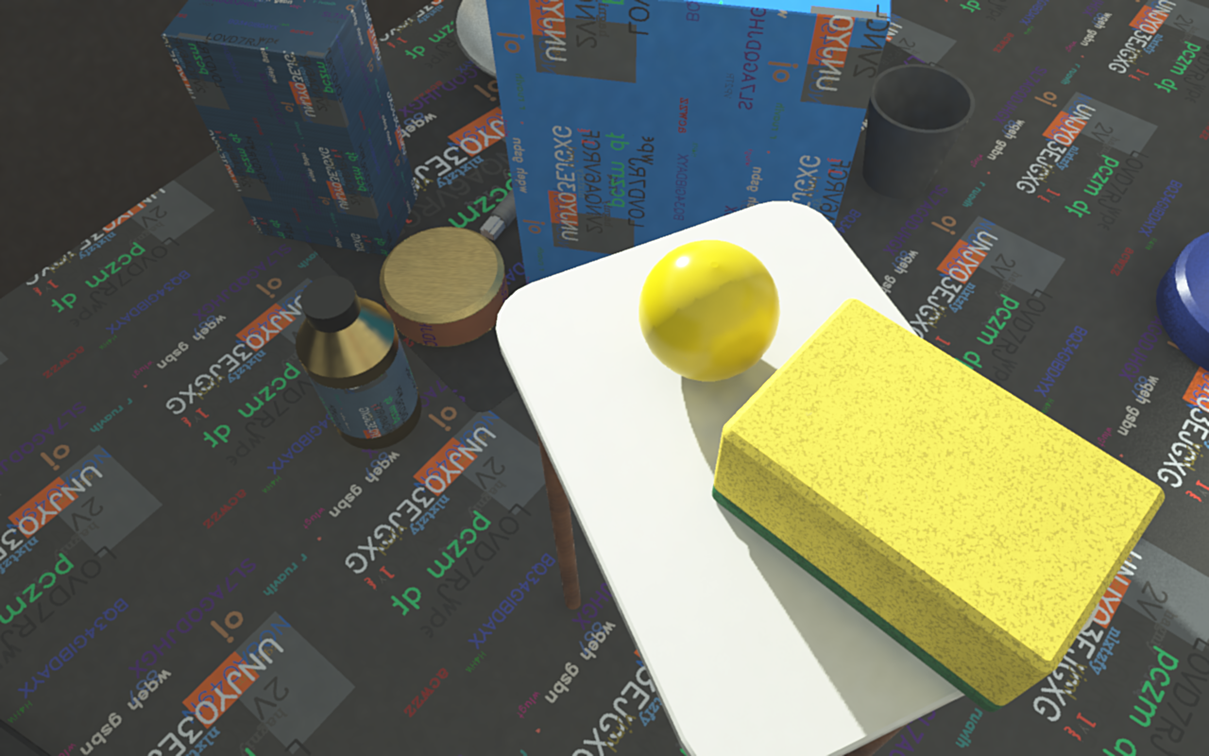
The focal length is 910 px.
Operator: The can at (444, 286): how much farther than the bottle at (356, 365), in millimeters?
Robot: 98mm.
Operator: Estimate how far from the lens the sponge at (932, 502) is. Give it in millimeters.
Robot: 221mm.
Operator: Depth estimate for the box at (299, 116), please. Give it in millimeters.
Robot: 571mm.
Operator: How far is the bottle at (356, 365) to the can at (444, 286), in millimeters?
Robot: 116mm.
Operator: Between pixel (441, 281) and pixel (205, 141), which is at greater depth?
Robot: Pixel (205, 141).
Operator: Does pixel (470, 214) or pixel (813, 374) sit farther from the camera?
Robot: Pixel (470, 214).
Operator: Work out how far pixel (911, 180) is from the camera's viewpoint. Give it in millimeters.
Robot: 674mm.
